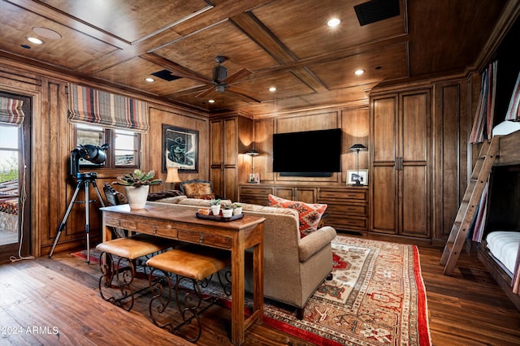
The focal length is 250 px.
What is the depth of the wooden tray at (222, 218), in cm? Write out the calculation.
Endpoints: (195, 216), (243, 217)
Real size: about 36.9 cm
Size in pixels = sqrt((243 - 195)^2 + (217 - 216)^2) = 48 px
Depth = focal length * real size / size in pixels = 250 * 36.9 / 48 = 192.2 cm
